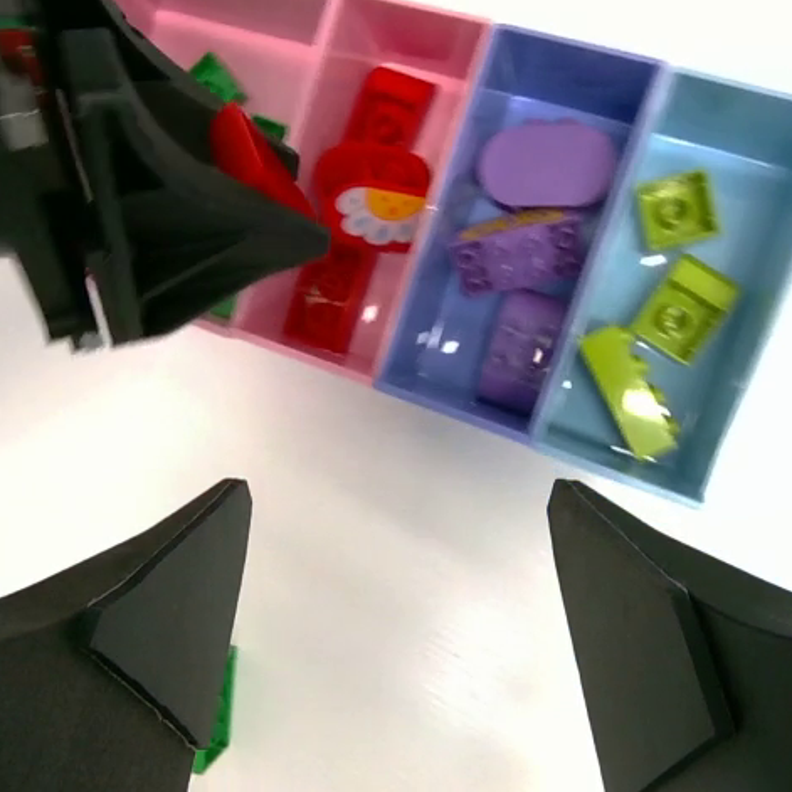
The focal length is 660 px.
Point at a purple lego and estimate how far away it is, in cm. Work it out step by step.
Pixel: (535, 246)
Endpoints: (455, 265), (583, 236)
Apparent size = sqrt((583 - 455)^2 + (265 - 236)^2) = 131 px
Real size ≈ 6.2 cm
Distance from the camera = focal length * real size / apparent size = 660 * 6.2 / 131 = 31.2 cm
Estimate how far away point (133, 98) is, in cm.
14.9
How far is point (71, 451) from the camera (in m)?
0.419
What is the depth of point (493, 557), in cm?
35.9
